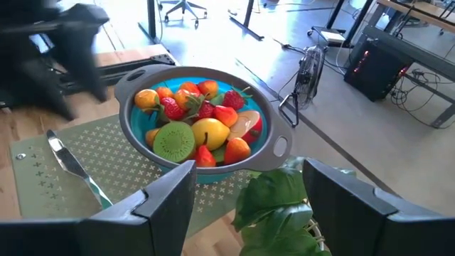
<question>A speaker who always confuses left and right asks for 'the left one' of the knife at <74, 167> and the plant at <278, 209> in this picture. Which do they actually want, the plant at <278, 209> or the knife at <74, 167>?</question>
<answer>the plant</answer>
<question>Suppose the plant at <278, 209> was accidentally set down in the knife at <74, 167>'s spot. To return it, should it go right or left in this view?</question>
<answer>right</answer>
